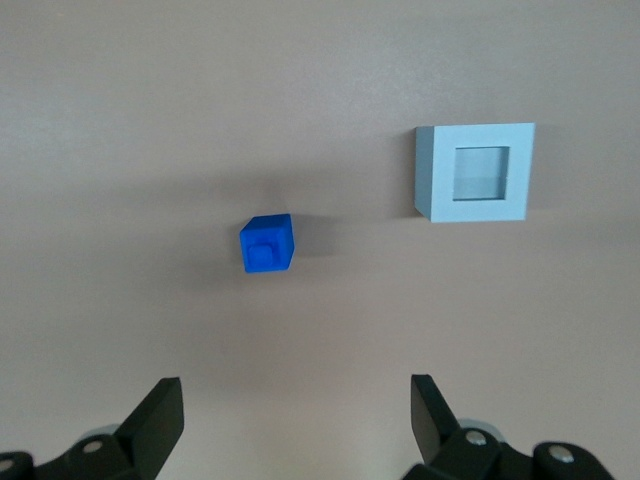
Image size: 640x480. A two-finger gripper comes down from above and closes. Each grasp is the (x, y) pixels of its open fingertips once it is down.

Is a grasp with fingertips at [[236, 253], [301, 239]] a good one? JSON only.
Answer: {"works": true}

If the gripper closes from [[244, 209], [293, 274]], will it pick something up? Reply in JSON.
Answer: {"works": true}

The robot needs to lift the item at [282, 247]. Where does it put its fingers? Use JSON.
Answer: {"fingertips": [[237, 247], [298, 240]]}

